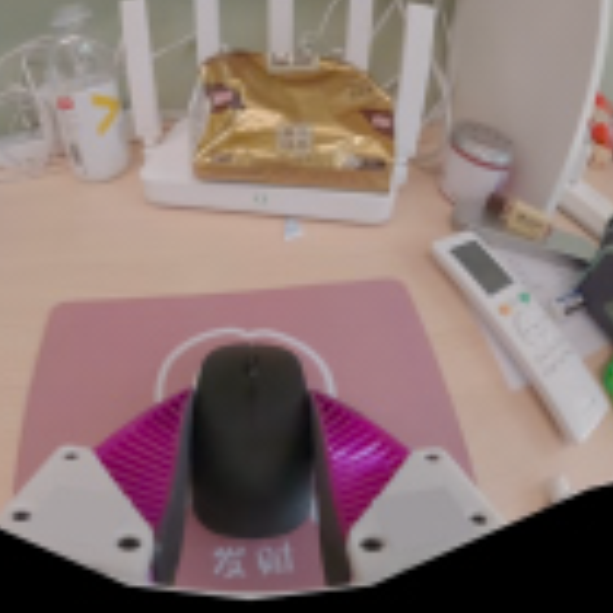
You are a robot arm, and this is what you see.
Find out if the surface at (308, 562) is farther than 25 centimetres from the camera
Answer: no
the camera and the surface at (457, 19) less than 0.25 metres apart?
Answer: no
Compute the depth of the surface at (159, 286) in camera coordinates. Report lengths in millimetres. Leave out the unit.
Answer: 259
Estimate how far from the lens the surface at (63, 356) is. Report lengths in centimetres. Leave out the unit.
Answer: 21.3
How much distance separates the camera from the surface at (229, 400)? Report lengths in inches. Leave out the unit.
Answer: 5.5
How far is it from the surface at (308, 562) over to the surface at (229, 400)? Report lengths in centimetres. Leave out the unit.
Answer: 10.1
